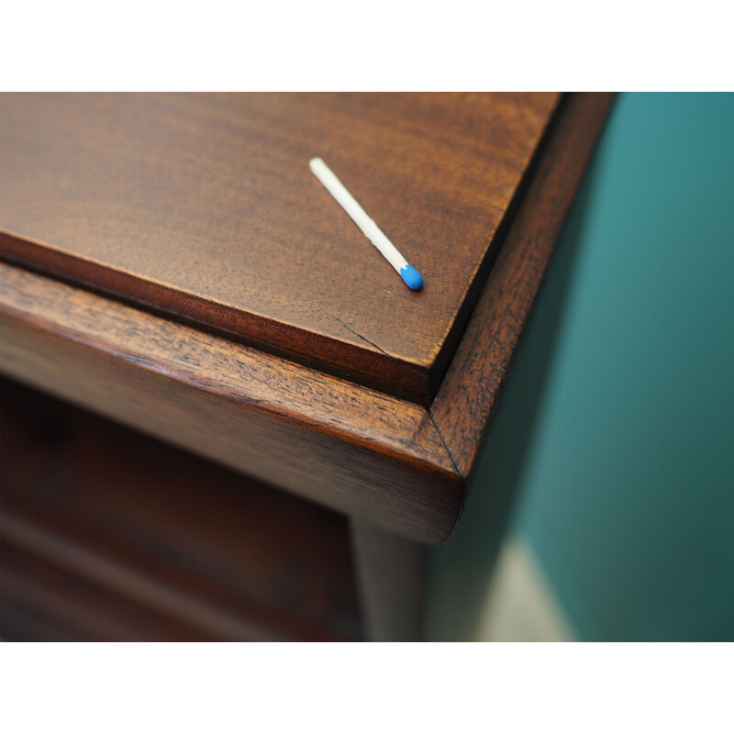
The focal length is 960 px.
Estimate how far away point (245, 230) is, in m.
0.206
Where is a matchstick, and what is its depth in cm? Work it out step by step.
Pixel: (366, 224)
Edge pixels: (311, 159), (420, 288)
Apparent span = √((420 - 311)² + (288 - 159)²) = 169 px
Real span ≈ 3.6 cm
Distance = focal length × real span / apparent span = 960 × 3.6 / 169 = 20.4 cm
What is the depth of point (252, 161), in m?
0.222
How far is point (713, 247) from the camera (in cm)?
25.4
